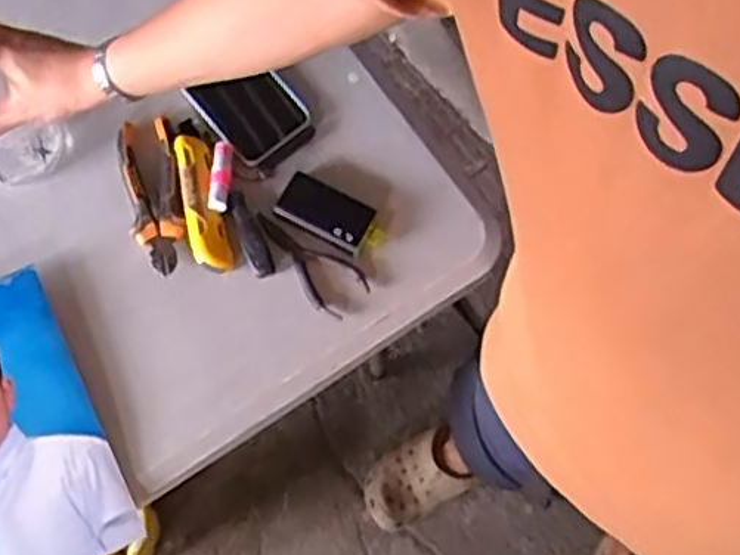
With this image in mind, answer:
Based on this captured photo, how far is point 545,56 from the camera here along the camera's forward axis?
34.7 centimetres

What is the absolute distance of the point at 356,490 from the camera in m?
1.434

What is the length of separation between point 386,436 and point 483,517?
19.7cm

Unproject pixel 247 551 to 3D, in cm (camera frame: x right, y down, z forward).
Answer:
(-19.0, 42.4, 138.0)

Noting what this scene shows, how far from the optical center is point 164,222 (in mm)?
770

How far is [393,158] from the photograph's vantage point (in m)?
0.818

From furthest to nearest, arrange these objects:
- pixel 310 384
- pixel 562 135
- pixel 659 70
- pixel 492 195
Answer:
pixel 492 195
pixel 310 384
pixel 562 135
pixel 659 70

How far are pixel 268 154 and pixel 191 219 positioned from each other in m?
0.095

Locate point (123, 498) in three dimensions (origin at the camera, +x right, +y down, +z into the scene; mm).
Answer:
(-199, 178, 711)

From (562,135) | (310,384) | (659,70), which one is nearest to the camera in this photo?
(659,70)

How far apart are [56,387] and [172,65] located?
29.2 cm

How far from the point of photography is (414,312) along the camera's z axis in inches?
30.64

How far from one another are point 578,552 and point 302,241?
0.879 meters

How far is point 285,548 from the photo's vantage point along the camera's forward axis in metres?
1.390

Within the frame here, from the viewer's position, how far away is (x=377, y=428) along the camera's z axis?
1.467 metres

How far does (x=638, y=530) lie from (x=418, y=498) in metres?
0.771

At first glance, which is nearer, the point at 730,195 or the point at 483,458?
the point at 730,195

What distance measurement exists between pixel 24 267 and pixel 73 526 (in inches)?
8.79

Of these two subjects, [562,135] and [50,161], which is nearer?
[562,135]

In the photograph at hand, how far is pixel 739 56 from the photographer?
283 mm

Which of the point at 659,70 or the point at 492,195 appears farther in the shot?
the point at 492,195

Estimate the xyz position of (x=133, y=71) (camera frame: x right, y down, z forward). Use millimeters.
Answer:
(-169, -147, 631)

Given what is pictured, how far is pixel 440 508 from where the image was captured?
1423 millimetres
